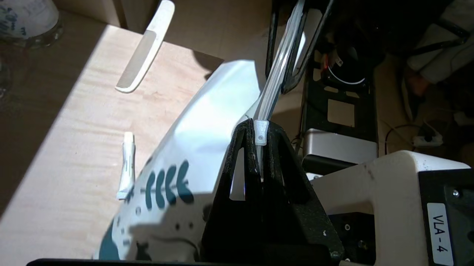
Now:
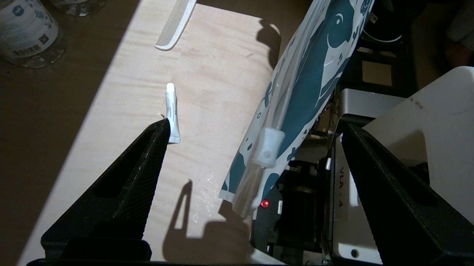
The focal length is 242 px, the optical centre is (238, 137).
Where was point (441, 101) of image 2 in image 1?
[389, 180]
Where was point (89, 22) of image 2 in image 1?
[41, 56]
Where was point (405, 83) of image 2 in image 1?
[365, 125]
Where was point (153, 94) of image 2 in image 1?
[109, 142]
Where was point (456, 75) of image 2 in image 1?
[401, 159]
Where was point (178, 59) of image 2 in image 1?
[139, 103]
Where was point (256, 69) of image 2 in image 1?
hidden
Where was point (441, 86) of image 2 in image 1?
[390, 165]
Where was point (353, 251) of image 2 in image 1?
out of view
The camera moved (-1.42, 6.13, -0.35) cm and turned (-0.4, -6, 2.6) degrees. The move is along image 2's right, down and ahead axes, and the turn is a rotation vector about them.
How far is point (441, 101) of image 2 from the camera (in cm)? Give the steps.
Same point in image 1: (389, 180)
Lens distortion: small
With the camera's turn undone = (389, 180) rotated by (0.4, 6, -2.6) degrees = (429, 173)
Shift in y = 173 - 101 = 72 px
Pixels from centre = 173 - 137 = 36 px
Depth = (focal length · move down - pixels from centre · move ahead) / shift = (242 · 6.13 - 36 · (-0.35)) / 72 = (1483.46 - (-12.6)) / 72 = 1496.06 / 72 = 20.8 cm
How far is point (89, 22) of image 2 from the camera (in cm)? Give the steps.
Same point in image 1: (41, 56)
Lens distortion: small
With the camera's turn undone = (41, 56) rotated by (0.4, 6, -2.6) degrees = (76, 68)
Shift in y = 68 - 22 = 46 px
Pixels from centre = 68 - 137 = -69 px
Depth = (focal length · move down - pixels from centre · move ahead) / shift = (242 · 6.13 - (-69) · (-0.35)) / 46 = (1483.46 - 24.15) / 46 = 1459.31 / 46 = 31.7 cm
